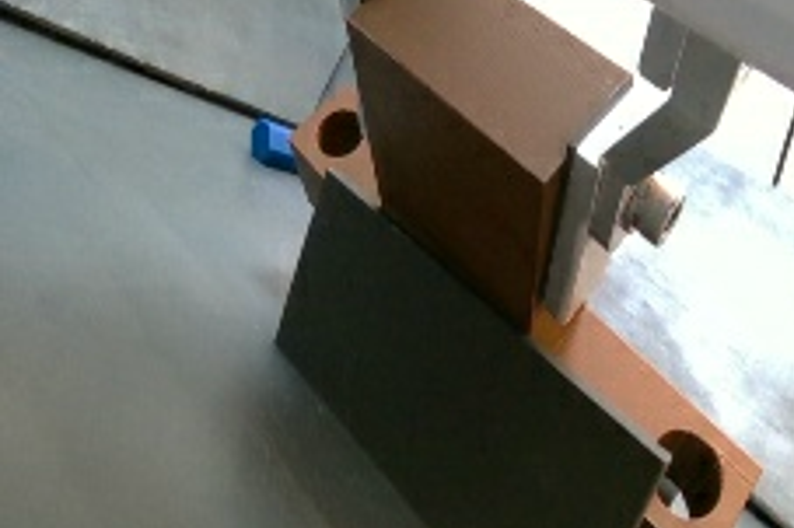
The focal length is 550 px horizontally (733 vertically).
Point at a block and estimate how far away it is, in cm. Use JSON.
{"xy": [473, 103], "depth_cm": 11.5}
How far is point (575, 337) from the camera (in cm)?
17.2
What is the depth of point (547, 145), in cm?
10.8
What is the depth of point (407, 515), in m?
0.150
